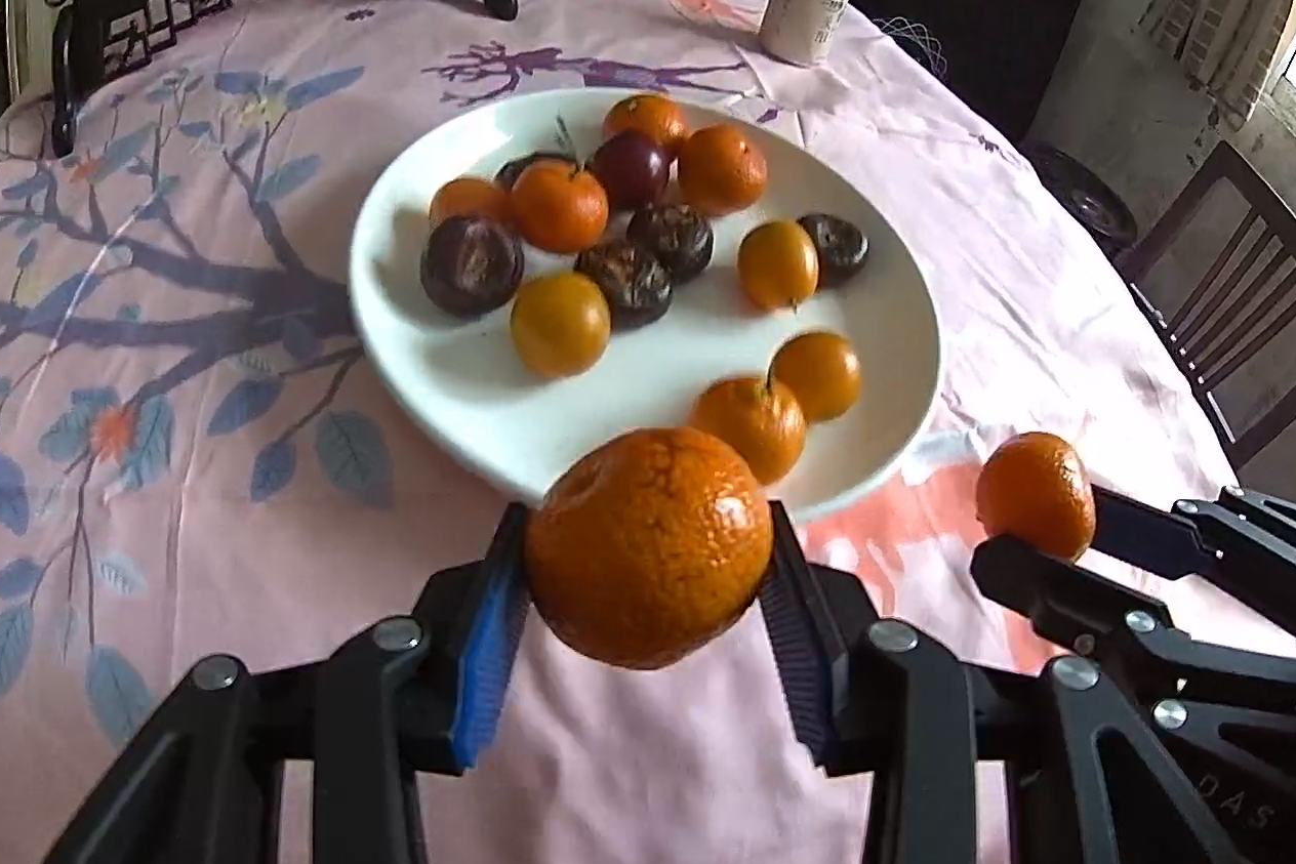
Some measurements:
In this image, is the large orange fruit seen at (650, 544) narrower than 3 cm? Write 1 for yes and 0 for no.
0
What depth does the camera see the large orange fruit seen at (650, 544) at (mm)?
92 mm
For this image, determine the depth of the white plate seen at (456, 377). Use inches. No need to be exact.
9 in
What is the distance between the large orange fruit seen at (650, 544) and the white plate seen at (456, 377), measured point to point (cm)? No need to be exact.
15 cm
